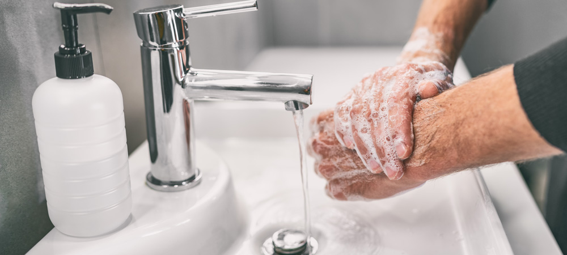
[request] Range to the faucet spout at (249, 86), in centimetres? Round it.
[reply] approx. 57 centimetres
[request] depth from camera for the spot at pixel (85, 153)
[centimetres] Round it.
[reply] approx. 51 centimetres
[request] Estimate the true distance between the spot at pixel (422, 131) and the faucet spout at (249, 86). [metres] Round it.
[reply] approx. 0.15 metres
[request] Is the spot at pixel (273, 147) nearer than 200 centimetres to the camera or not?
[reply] yes
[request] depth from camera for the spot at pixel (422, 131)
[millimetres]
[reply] approx. 575 millimetres
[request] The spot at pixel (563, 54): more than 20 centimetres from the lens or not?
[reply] yes
